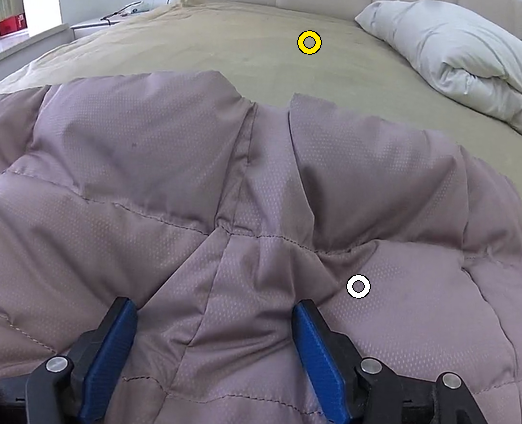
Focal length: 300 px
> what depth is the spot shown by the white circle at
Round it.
about 12 cm
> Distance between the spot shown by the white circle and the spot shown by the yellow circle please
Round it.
about 59 cm
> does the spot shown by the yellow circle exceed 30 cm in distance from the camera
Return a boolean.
true
